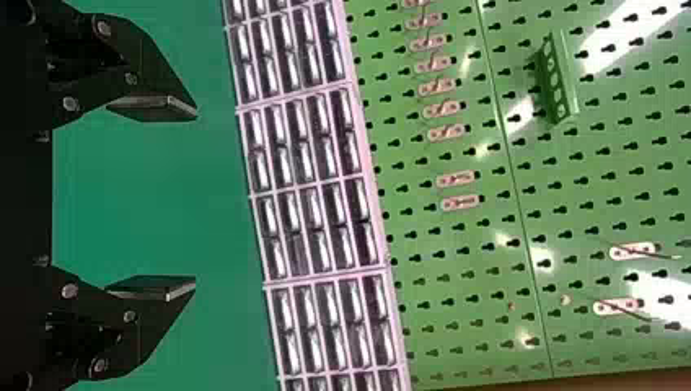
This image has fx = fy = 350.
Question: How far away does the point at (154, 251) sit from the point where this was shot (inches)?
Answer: 16.8 inches

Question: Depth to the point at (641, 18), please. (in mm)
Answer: 680 millimetres

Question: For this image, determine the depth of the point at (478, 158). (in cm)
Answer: 72.7 centimetres

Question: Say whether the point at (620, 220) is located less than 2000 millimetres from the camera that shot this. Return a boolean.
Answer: True

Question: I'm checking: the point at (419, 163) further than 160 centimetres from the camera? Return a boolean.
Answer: False

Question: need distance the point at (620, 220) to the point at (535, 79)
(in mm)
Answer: 324 millimetres

